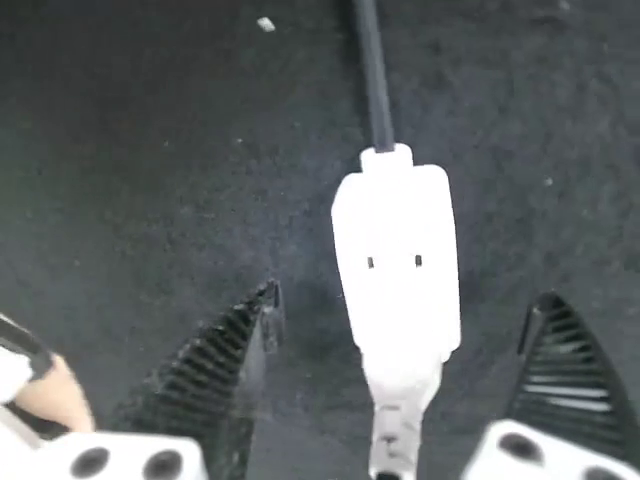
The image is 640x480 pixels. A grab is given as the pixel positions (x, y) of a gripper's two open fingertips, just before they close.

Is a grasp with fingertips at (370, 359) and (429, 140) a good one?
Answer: No

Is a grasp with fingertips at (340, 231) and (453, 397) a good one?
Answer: No

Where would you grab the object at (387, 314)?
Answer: [[303, 274], [495, 254]]

